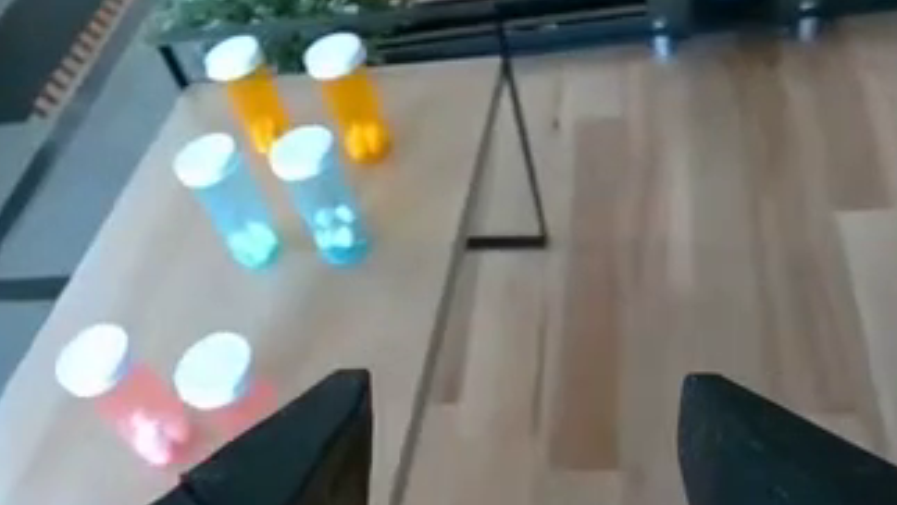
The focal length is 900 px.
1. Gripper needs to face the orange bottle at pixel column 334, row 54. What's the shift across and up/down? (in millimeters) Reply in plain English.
Go 70 millimeters left and 3 millimeters up.
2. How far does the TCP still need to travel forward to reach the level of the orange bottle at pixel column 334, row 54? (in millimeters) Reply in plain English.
Roughly 325 millimeters ahead of the tips.
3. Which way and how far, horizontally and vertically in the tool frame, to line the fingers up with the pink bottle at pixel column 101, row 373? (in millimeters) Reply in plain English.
Go 135 millimeters left and 87 millimeters down.
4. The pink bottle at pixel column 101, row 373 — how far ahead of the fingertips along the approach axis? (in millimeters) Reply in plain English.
Roughly 181 millimeters.
